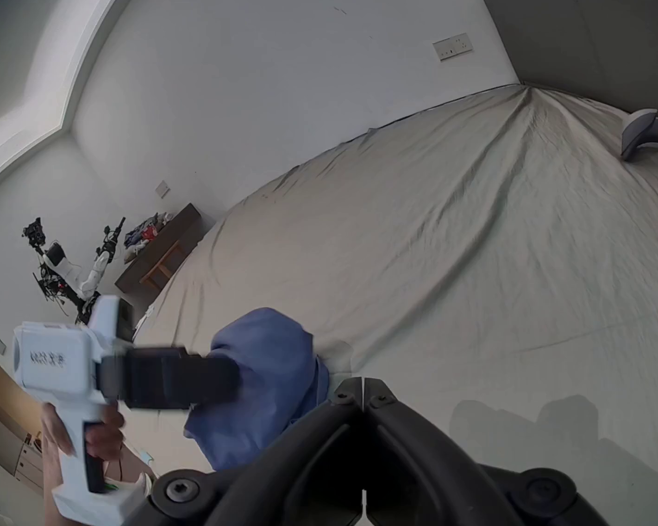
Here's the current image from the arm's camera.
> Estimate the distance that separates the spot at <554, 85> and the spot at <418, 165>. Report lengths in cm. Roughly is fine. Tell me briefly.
They're about 66 cm apart.
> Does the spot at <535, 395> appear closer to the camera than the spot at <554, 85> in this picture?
Yes.
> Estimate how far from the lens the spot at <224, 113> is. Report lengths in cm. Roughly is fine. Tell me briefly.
136 cm, roughly.
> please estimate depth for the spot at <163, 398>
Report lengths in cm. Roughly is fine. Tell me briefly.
Roughly 15 cm.
